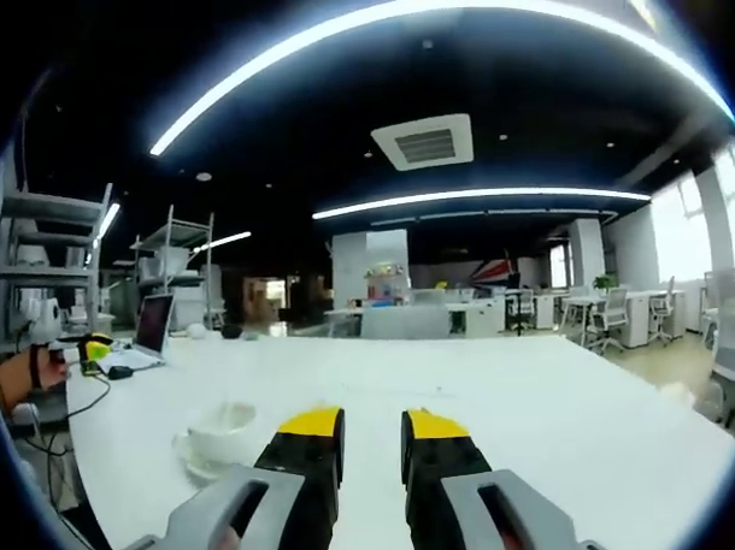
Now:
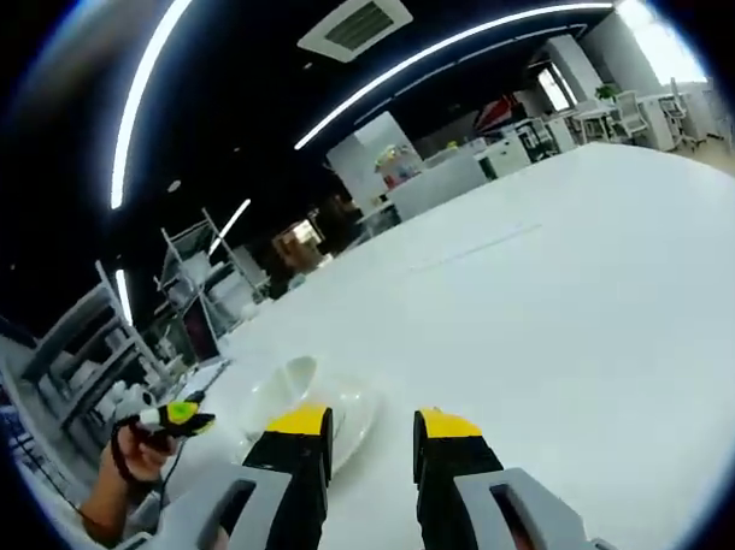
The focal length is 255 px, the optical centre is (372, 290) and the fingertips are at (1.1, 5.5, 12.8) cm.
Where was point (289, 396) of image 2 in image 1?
[222, 426]
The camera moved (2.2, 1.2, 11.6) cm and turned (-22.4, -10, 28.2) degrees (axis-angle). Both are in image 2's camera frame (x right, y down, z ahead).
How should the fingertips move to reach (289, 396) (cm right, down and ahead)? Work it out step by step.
Same point in image 1: (222, 426)
Lens distortion: too large to triangulate
Depth ~ 23.4 cm
Right of the camera ~ -8.4 cm
Down from the camera ~ 10.8 cm
Offset = (right, down, depth) - fingertips = (-8.4, 10.8, 23.4) - (1.1, 5.5, 12.8) = (-9.5, 5.3, 10.6) cm
Is that point where the fingertips would close? no
